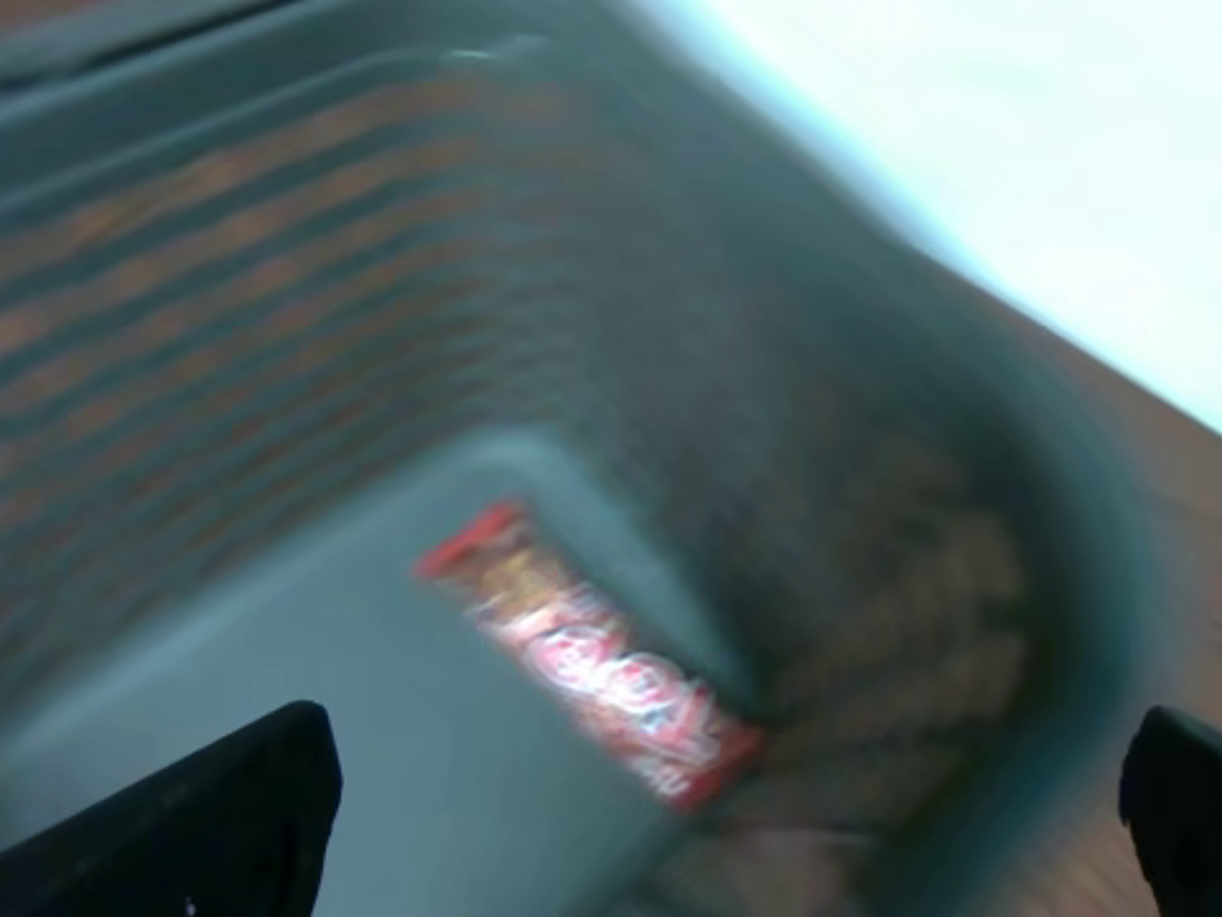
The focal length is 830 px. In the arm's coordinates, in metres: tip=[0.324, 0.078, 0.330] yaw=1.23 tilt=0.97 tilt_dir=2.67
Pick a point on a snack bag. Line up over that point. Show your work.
Snack bag: at (645, 709)
Where the gripper would land: (591, 867)
Offset right in the image ≈ 0.020 m
Offset up in the image ≈ 0.072 m
Image right, in the arm's axes = (cos(yaw), sin(yaw)) = (cos(1.23), sin(1.23)) = (0.334, 0.942)
Image up, in the arm's axes = (-sin(yaw), cos(yaw)) = (-0.942, 0.334)
Move = offset right × image right + offset up × image up = 0.020 × (0.334, 0.942) + 0.072 × (-0.942, 0.334) = (-0.061, 0.043) m
New position = tip + move = (0.324, 0.078) + (-0.061, 0.043) = (0.263, 0.121) m
Distance to move = √((-0.061)² + 0.043²) = 0.075 m
Lined up already (within 0.02 m)? 0.075 ≥ 0.02, so no
